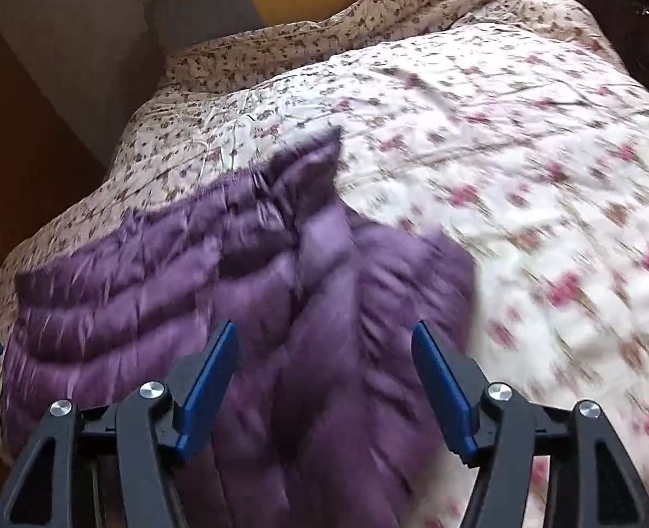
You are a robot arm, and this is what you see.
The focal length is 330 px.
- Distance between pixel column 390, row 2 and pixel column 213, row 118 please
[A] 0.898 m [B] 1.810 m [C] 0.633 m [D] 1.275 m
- C
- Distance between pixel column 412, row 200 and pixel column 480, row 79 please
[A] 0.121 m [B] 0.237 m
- B
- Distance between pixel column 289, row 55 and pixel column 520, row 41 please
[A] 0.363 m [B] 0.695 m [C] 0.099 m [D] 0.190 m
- B
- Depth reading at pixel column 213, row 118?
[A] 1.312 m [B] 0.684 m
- B
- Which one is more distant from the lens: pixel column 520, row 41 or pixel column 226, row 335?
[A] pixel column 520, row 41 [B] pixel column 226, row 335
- A
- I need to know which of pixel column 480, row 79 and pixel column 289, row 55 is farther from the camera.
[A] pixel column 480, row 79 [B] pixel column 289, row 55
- B
